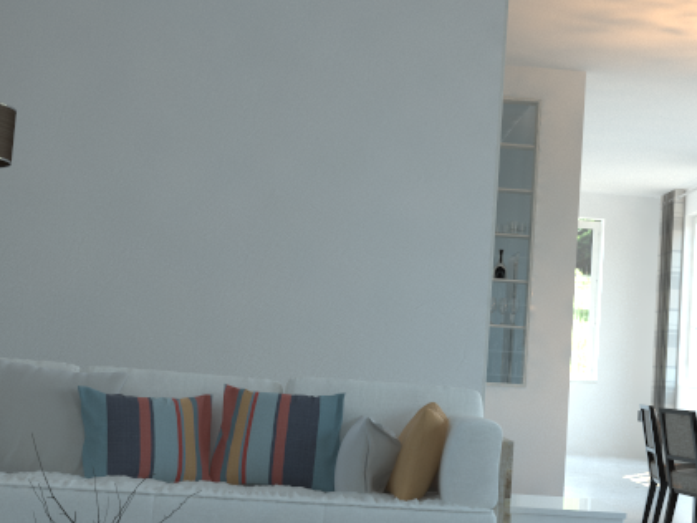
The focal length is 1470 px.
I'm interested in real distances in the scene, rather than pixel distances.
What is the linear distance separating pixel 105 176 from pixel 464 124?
1552 millimetres

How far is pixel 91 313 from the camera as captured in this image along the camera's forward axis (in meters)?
6.26

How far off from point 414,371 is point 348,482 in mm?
1467

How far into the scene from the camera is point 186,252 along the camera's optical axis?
248 inches

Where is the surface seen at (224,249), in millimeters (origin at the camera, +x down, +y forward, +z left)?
(-55, 6290, 525)

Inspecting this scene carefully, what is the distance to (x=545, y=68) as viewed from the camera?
1101 cm

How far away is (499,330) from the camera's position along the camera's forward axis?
10.9 metres

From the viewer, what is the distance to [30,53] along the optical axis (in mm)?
6335

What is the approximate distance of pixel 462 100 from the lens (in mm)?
6352

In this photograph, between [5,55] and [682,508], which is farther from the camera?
[682,508]

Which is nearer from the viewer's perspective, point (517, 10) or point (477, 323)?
point (477, 323)

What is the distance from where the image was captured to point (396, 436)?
197 inches

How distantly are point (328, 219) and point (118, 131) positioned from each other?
971 mm

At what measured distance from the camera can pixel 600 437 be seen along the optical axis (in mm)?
17967

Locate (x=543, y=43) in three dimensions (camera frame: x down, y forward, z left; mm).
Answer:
(-1528, 10193, -1371)

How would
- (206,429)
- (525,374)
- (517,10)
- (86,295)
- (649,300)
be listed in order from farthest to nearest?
(649,300) > (525,374) > (517,10) > (86,295) > (206,429)

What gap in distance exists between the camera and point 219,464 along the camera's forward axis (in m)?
5.05

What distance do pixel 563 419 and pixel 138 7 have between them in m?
5.60

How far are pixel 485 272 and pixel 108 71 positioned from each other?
1.83 m

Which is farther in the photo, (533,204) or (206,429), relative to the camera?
(533,204)

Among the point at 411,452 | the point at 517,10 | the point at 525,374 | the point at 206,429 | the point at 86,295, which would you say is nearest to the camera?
the point at 411,452

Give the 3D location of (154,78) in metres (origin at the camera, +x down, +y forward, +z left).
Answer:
(-0.79, 6.34, 0.83)

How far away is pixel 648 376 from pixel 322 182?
40.8 ft
